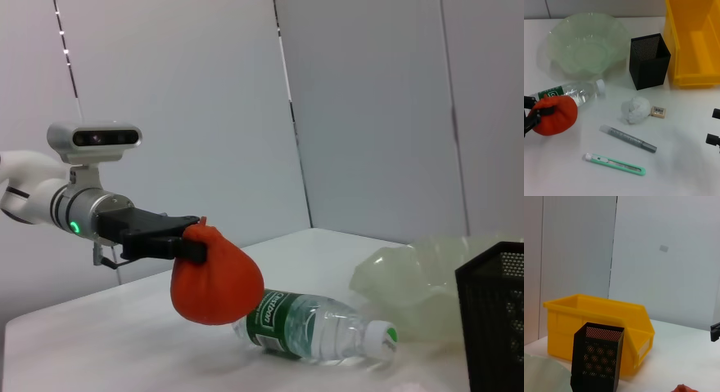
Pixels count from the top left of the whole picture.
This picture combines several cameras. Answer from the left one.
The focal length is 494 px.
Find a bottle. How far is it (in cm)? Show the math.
Location: (315, 328)
Edge pixels: (309, 361), (321, 296)
Span in the image = sqrt((321 - 309)^2 + (361 - 296)^2) = 66 px
Physical span: about 6.3 cm
Depth = focal length * physical span / span in the image = 494 * 6.3 / 66 = 47.2 cm
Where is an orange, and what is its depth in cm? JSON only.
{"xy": [215, 279], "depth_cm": 43.3}
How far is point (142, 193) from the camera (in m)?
0.929
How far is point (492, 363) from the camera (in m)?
0.349
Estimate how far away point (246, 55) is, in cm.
98.0
